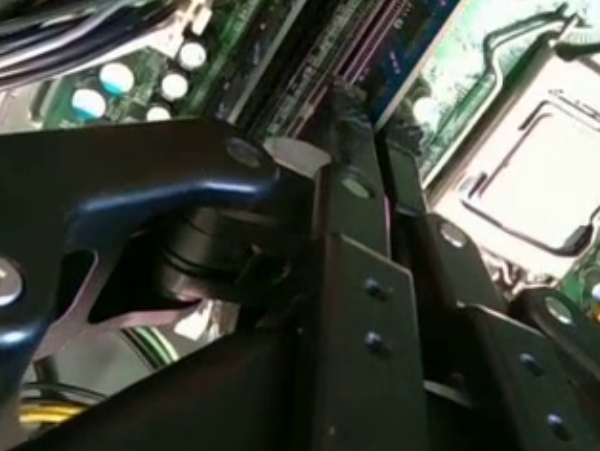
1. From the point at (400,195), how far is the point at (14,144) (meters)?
0.070 m
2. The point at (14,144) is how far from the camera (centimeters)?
8.9 cm
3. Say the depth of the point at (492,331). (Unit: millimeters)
100 mm
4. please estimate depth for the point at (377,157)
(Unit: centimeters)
15.1 cm
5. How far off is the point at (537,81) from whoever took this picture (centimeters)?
17.8 cm
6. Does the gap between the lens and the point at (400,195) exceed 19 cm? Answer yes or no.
No
